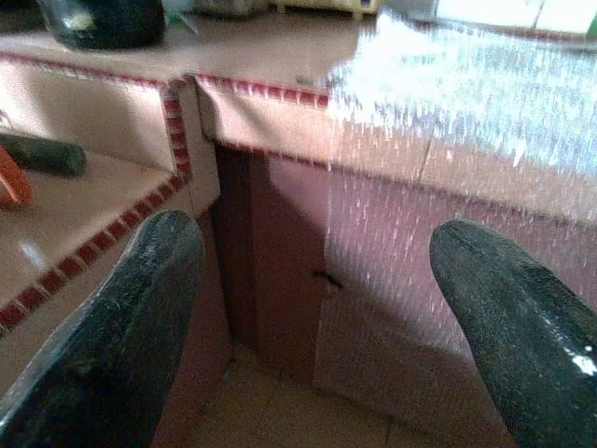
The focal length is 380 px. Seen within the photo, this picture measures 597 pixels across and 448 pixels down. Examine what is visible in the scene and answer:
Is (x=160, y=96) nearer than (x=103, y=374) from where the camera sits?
No

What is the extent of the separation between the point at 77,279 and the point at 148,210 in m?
0.107

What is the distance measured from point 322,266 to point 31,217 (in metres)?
0.377

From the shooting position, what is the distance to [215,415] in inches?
32.62

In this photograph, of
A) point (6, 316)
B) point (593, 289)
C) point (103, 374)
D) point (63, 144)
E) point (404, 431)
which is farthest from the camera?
point (404, 431)

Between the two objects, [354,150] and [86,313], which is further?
[354,150]

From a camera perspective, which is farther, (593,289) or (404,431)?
(404,431)

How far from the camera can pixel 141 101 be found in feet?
1.386

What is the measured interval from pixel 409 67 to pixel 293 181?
7.98 inches

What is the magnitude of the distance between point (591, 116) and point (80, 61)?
22.00 inches

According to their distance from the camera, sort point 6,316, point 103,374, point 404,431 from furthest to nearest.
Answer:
point 404,431, point 6,316, point 103,374

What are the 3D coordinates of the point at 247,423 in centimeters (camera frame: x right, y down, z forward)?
(-11.4, 43.4, 81.6)

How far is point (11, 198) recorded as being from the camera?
0.355 m

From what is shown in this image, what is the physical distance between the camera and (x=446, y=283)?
0.096 meters

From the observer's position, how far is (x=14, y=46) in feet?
1.639

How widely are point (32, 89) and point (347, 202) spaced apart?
434 mm

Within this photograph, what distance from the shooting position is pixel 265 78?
0.433 m

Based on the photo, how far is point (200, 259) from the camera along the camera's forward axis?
0.099 meters

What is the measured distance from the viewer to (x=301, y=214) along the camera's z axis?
0.534 m

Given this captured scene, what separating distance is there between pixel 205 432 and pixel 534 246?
2.445 feet

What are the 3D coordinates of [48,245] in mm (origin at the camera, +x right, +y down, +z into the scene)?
(-241, 19, 358)

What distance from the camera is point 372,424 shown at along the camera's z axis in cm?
81.3

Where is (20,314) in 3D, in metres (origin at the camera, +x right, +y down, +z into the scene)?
(-0.227, 0.072, 0.303)
